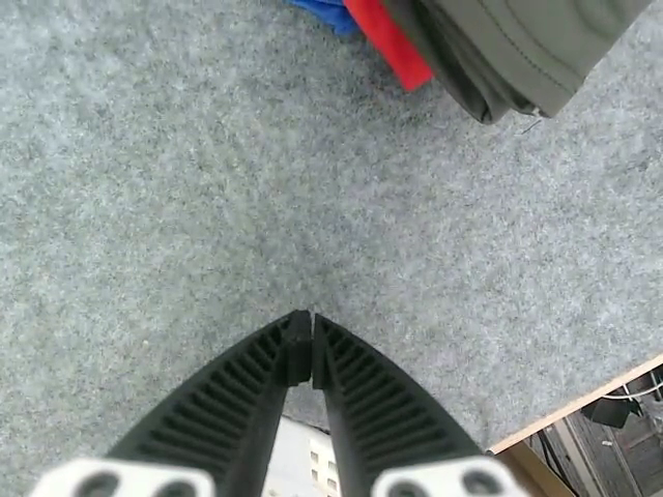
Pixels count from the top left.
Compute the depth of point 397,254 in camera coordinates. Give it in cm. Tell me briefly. Estimated at 23.1 centimetres.
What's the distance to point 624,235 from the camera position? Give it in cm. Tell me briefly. 23.9 centimetres.
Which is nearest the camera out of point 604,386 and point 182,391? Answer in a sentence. I'd say point 182,391.
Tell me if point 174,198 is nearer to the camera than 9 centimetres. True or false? False.
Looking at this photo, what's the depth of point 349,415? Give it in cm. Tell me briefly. Around 9.5 centimetres.
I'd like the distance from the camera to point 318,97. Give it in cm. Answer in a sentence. The depth is 22.0 centimetres.
